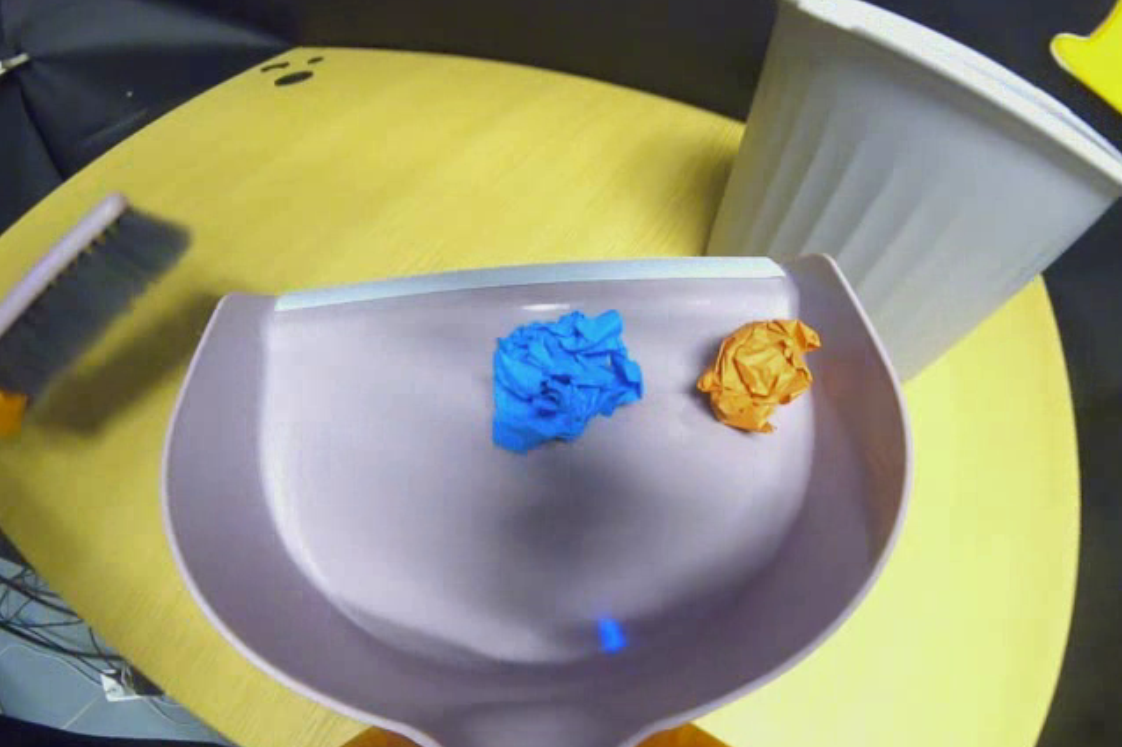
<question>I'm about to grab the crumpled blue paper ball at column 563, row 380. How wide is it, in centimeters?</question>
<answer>4.4 cm</answer>
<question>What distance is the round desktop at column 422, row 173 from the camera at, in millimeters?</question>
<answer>326 mm</answer>
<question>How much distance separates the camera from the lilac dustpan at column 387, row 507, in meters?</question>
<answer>0.164 m</answer>
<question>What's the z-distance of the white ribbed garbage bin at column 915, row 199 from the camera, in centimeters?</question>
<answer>14.6 cm</answer>
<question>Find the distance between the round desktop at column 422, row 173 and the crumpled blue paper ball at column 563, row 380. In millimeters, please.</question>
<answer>256 mm</answer>
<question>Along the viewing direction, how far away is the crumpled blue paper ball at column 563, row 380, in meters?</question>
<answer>0.168 m</answer>
